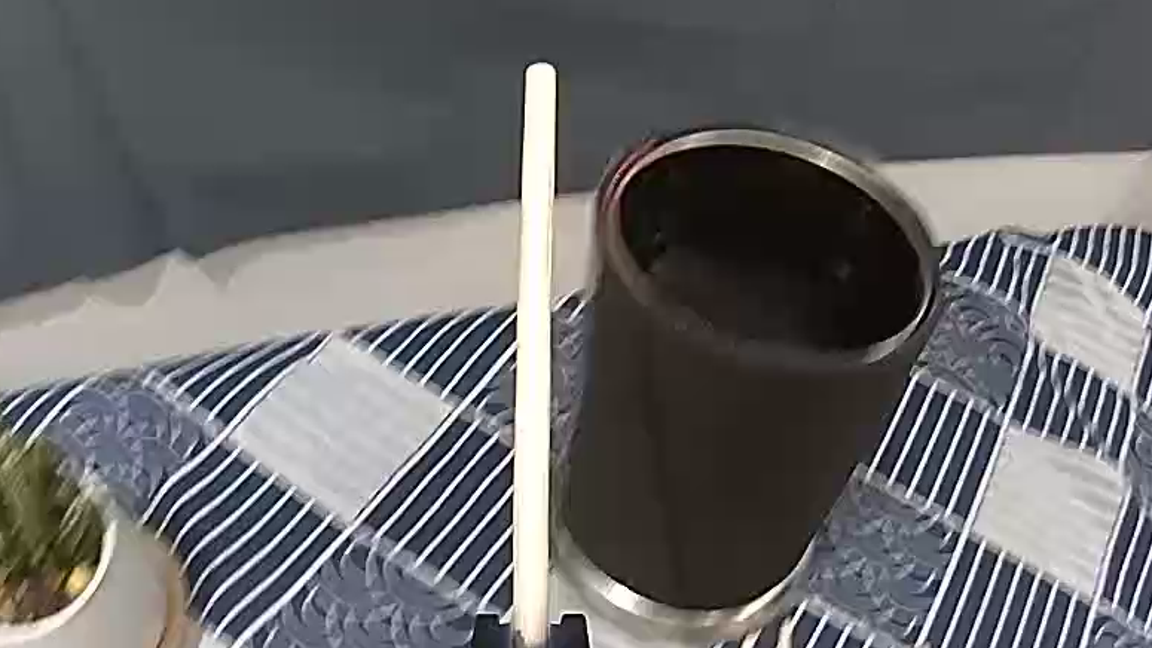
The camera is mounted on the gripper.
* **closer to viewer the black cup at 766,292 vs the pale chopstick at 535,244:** the pale chopstick
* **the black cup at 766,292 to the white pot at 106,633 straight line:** 0.257 m
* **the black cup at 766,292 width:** 0.091 m
